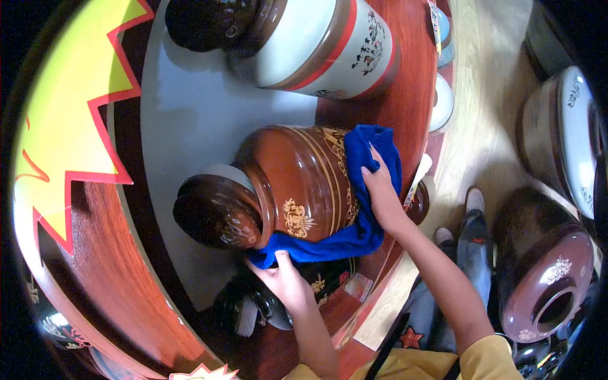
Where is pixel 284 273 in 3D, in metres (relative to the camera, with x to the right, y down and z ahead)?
(-0.038, 0.100, 0.252)

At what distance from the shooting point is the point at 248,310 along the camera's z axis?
31.6 cm

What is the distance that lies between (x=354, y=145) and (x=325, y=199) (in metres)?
0.101

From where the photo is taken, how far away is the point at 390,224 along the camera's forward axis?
25.6 cm

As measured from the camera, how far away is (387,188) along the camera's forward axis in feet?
0.876

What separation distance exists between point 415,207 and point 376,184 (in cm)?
42.7

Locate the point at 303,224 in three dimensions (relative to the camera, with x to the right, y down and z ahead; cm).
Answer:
(-1.1, 2.9, 23.4)

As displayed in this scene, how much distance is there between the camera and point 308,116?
48.8 cm

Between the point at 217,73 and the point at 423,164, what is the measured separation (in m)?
0.458

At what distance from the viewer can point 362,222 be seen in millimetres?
286

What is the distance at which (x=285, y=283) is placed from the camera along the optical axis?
0.818 feet

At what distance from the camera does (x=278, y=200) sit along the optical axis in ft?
0.781

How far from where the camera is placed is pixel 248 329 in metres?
0.312

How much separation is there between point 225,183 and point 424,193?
0.592m

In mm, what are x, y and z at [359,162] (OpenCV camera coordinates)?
(66, -53, 264)

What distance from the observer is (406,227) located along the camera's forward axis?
25.5 centimetres
